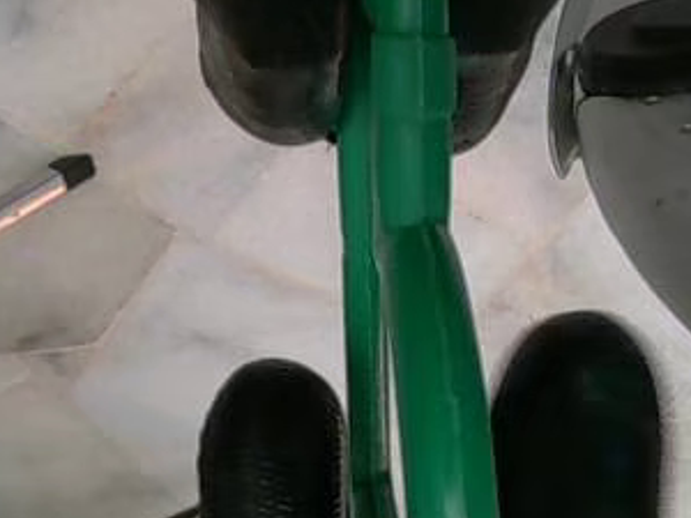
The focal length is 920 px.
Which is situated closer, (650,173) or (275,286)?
(650,173)

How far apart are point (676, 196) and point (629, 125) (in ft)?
0.161

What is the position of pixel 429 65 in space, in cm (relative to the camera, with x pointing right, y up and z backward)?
(0.6, 1.4, -6.5)

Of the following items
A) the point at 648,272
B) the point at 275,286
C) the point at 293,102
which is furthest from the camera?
the point at 275,286

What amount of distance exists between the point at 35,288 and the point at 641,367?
33.05 inches

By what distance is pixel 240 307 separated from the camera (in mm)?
877

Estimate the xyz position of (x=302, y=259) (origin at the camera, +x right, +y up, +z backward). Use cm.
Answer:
(-4.1, 0.1, -85.0)

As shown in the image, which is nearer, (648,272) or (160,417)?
(648,272)

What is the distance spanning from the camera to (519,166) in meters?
0.797

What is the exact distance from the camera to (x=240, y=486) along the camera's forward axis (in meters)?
0.091

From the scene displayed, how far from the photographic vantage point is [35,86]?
0.758 m

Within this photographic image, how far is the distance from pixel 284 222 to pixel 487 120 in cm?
74.5

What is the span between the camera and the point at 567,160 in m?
0.414

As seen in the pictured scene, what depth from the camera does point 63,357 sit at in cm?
90.6

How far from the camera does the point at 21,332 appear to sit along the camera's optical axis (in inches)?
35.03

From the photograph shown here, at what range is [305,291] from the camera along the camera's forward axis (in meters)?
0.869

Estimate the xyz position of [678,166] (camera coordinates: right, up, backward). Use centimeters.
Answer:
(10.3, 2.9, -28.9)

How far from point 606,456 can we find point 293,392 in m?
0.030

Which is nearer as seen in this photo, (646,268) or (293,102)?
(293,102)

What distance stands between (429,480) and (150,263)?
0.802m

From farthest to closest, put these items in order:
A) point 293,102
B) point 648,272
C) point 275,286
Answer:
1. point 275,286
2. point 648,272
3. point 293,102

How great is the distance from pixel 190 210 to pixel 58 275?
0.148 m

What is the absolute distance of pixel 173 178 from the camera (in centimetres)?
80.4
